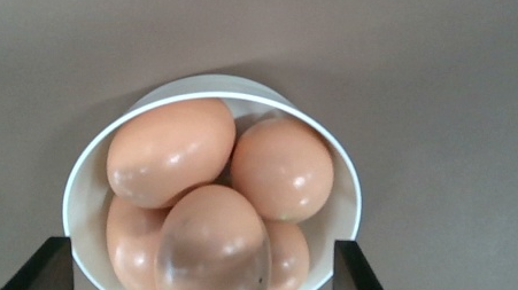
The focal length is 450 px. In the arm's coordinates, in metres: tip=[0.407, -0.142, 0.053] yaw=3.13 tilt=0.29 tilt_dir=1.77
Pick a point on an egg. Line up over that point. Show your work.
Egg: at (170, 149)
Where the gripper would land: (206, 249)
Offset right in the picture ~ -0.012 m
Offset up in the picture ~ 0.033 m
Picture right, in the arm's axes = (cos(yaw), sin(yaw)) = (cos(3.13), sin(3.13)) = (-1.000, 0.012)
Picture up, in the arm's axes = (-sin(yaw), cos(yaw)) = (-0.012, -1.000)
Move = offset right * picture right + offset up * picture up = -0.012 * (-1.000, 0.012) + 0.033 * (-0.012, -1.000) = (0.012, -0.033) m
New position = tip + move = (0.407, -0.142) + (0.012, -0.033) = (0.419, -0.175) m
Length of the move = sqrt(0.012**2 + (-0.033)**2) = 0.035 m
Lined up already (within 0.02 m)? 0.035 >= 0.02, so no
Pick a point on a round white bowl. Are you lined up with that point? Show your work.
Round white bowl: at (86, 235)
Where the gripper would land: (206, 249)
Offset right in the picture ~ -0.052 m
Offset up in the picture ~ -0.013 m (as if seen from straight overhead; perspective puts the point's pixel above the landing spot)
Picture right, in the arm's axes = (cos(yaw), sin(yaw)) = (cos(3.13), sin(3.13)) = (-1.000, 0.012)
Picture up, in the arm's axes = (-sin(yaw), cos(yaw)) = (-0.012, -1.000)
Move = offset right * picture right + offset up * picture up = -0.052 * (-1.000, 0.012) + (-0.013) * (-0.012, -1.000) = (0.052, 0.012) m
New position = tip + move = (0.407, -0.142) + (0.052, 0.012) = (0.459, -0.130) m
Length of the move = sqrt(0.052**2 + 0.012**2) = 0.053 m
Lined up (within 0.02 m)? 0.053 >= 0.02, so no
